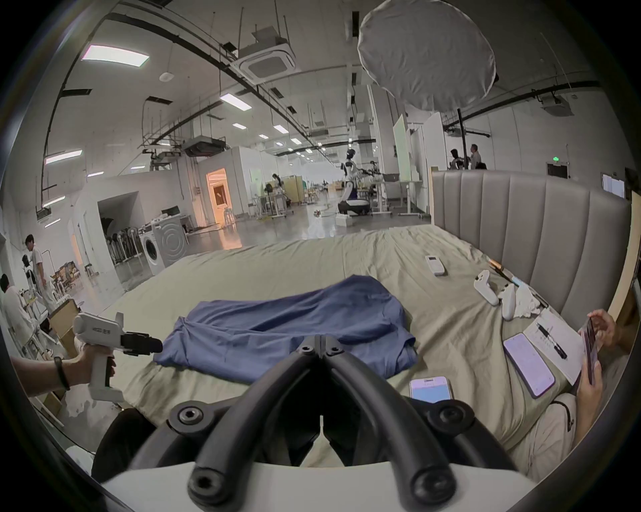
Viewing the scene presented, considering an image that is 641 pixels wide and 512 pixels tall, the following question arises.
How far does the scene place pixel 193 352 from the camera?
0.368 meters

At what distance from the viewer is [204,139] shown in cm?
510.6

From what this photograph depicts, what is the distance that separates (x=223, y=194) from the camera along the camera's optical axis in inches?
270.13

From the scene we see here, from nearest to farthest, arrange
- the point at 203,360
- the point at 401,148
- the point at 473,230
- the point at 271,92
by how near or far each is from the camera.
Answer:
the point at 203,360
the point at 473,230
the point at 401,148
the point at 271,92

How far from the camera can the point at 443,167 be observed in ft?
7.047

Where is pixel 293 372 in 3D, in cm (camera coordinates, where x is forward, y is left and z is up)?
(7.1, 1.2, -5.0)

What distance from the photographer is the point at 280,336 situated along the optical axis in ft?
1.399

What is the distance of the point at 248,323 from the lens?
1.572 feet

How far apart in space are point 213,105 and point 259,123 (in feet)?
10.499

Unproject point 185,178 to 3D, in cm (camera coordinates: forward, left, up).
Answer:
(599.0, 547.3, 316.4)

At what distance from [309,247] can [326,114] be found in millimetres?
7947

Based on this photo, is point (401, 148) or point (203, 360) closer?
point (203, 360)

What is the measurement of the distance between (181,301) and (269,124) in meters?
8.294

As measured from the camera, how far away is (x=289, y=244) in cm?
114.8

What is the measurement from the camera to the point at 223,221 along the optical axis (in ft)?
22.699

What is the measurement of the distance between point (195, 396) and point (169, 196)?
27.891ft

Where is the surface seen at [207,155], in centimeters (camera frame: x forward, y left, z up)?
(609.1, 457.8, 408.3)

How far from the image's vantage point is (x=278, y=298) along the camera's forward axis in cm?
55.0

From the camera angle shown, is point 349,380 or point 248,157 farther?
point 248,157

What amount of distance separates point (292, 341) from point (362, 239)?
2.406 feet

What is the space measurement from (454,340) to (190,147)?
26.261 feet

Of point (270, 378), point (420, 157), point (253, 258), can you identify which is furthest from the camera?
point (420, 157)
